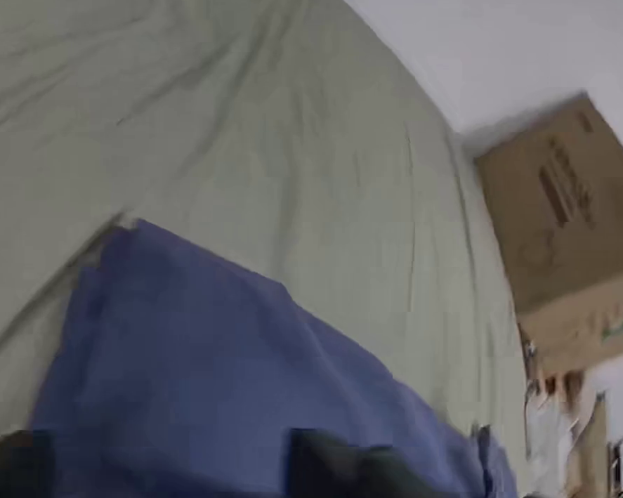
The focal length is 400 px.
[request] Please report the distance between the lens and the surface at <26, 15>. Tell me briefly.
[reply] 17.7cm from the camera.
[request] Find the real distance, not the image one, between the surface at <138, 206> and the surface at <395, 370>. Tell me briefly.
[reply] Around 25.4cm.
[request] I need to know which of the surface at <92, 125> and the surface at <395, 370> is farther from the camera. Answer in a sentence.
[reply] It would be the surface at <395, 370>.
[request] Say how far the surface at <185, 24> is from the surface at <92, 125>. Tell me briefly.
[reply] Around 17.2cm, point to point.
